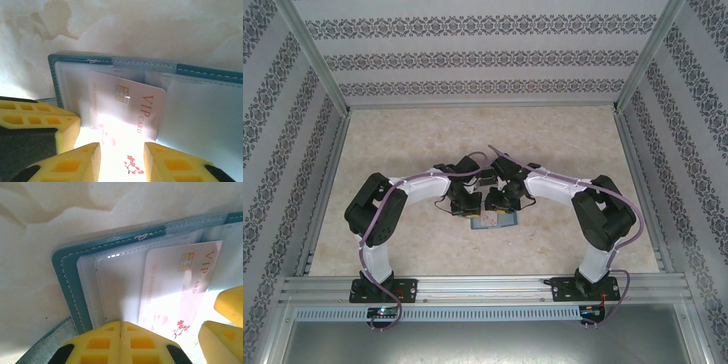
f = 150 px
Do you think the spot at pixel 214,318 or the spot at pixel 229,279 is closer to the camera? Answer: Looks like the spot at pixel 229,279.
Between the spot at pixel 94,344 and the spot at pixel 195,272, what's closest to the camera? Answer: The spot at pixel 94,344, I think.
Work out how far the spot at pixel 212,255 is from the camera's viewpoint. Answer: It's about 91 millimeters away.
the depth at the spot at pixel 148,263? Answer: It's roughly 76 millimeters from the lens.
Looking at this photo, what's the depth of the spot at pixel 237,320? Answer: It's 93 millimeters away.
